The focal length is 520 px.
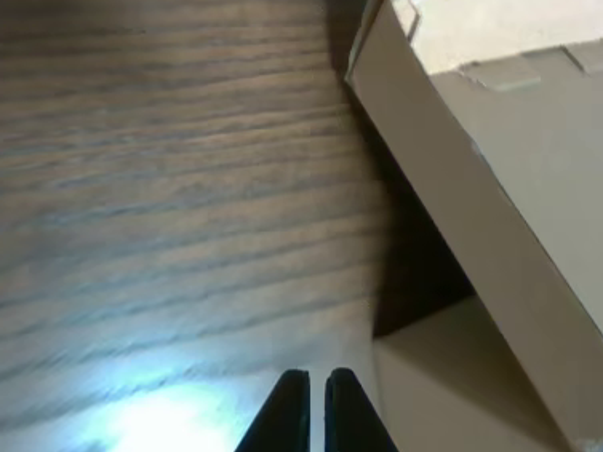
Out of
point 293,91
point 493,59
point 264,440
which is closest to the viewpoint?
point 264,440

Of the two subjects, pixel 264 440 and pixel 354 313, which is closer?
pixel 264 440

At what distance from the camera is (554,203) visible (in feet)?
0.586

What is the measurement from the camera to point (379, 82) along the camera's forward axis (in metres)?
0.169

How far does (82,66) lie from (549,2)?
0.170 m

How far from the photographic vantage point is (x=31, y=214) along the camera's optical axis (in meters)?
0.153

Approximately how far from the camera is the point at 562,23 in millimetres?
211

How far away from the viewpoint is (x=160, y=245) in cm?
17.3

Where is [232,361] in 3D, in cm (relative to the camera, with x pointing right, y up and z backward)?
(-2.5, -5.0, -19.2)

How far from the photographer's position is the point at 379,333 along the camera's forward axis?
0.223m

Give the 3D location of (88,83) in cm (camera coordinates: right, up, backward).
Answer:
(-6.3, 4.2, -15.5)

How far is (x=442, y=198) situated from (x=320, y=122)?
0.060 metres

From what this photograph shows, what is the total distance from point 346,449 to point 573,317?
82 mm

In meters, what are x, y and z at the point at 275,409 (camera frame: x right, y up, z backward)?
(-0.004, -0.027, -0.076)

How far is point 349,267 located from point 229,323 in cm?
5.3

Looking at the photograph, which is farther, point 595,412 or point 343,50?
point 343,50

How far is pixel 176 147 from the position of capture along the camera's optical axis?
0.170 m

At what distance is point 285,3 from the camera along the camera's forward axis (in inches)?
7.06

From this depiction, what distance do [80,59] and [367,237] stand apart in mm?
122

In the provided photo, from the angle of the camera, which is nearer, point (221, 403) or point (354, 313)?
point (221, 403)

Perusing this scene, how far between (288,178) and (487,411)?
0.339 feet

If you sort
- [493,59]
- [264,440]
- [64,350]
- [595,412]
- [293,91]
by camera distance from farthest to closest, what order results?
[493,59] > [293,91] > [64,350] > [595,412] > [264,440]

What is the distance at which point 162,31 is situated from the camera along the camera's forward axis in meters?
0.162
